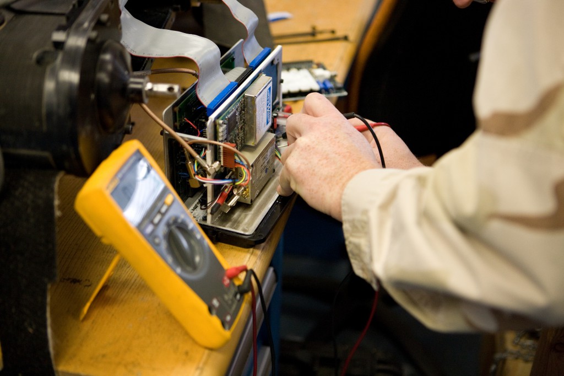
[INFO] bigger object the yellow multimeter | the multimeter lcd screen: yellow multimeter
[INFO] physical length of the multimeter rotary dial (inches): 1.9
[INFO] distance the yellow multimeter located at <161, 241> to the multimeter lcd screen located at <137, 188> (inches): 2.0
